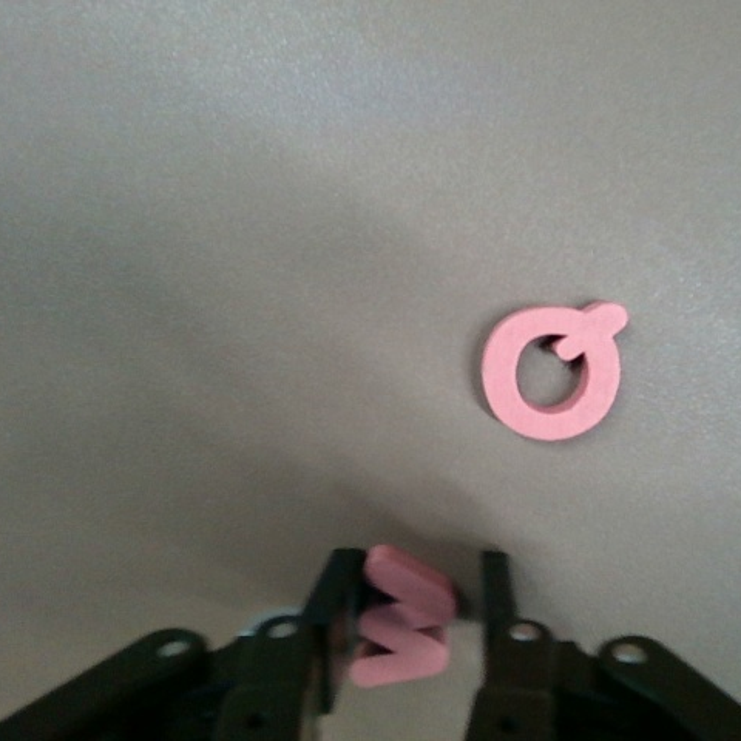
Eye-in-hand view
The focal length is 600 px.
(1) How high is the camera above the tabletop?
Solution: The camera is at 0.147 meters.
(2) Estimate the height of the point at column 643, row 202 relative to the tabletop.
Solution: It's 0.000 meters up.
